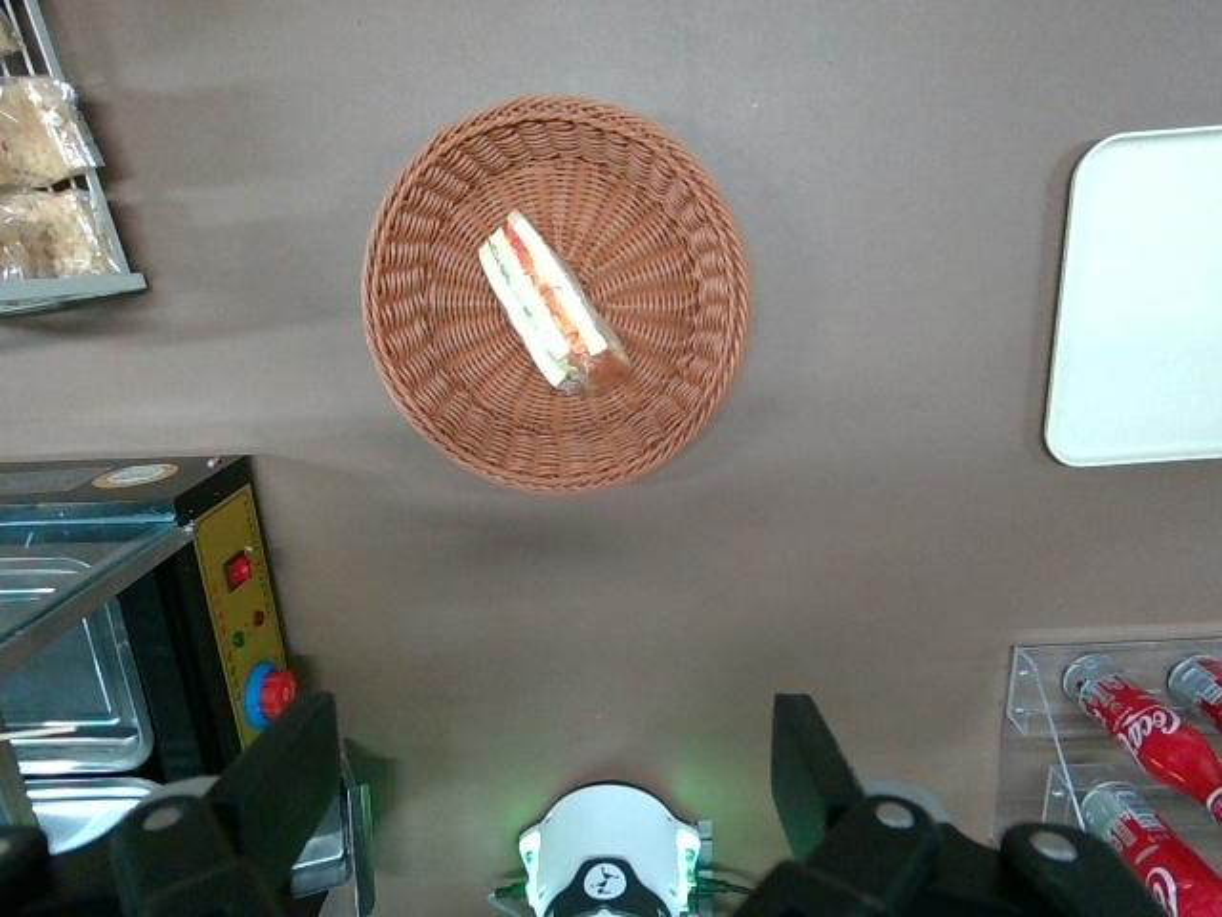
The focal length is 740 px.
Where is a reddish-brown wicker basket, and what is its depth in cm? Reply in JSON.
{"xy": [669, 251], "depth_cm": 58.1}
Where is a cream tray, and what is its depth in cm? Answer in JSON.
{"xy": [1146, 287], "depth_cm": 59.5}
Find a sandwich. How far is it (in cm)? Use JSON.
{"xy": [548, 308], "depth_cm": 51.4}
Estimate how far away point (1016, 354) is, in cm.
61.5
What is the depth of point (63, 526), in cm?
54.2
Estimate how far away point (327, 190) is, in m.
0.586
